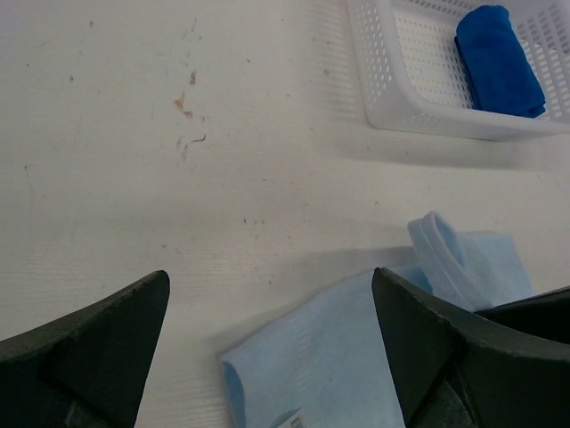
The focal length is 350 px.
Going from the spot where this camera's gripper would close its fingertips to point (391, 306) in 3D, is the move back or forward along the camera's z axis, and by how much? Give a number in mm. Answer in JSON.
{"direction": "back", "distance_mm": 24}

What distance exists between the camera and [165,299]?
14.1cm

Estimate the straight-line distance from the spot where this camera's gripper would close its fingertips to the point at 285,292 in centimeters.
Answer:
19.0

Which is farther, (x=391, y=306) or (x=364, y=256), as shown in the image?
(x=364, y=256)

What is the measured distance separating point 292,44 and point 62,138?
26.8 cm

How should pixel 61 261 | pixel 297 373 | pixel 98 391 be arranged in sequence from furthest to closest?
pixel 297 373, pixel 61 261, pixel 98 391

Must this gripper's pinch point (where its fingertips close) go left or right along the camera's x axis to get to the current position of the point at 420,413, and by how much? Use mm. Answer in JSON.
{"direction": "right", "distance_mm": 46}

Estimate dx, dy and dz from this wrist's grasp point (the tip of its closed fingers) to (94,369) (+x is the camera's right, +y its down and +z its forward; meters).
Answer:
(-0.042, 0.015, -0.060)

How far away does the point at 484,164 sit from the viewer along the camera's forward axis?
1.611 feet

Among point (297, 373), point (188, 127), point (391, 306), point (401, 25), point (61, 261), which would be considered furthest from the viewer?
point (401, 25)

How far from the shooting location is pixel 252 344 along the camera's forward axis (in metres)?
0.306

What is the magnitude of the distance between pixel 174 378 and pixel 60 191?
0.584ft

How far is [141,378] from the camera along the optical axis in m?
0.118

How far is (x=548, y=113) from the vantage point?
49.6cm

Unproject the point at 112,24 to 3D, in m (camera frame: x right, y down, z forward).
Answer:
(-0.172, -0.186, 0.332)

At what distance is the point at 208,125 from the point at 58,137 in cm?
12.9

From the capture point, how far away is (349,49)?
0.445m

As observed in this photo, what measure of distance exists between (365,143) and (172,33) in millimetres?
242

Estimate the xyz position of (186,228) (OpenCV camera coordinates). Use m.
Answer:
(-0.094, 0.011, 0.312)

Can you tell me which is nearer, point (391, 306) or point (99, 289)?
point (391, 306)

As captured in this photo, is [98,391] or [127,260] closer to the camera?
[98,391]

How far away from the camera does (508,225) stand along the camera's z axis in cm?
47.9

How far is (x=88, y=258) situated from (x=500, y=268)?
447 millimetres

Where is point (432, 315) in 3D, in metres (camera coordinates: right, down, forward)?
(0.038, 0.026, 0.093)

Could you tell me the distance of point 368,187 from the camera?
40.1 cm

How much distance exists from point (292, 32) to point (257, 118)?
0.131m

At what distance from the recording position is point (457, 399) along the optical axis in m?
0.078
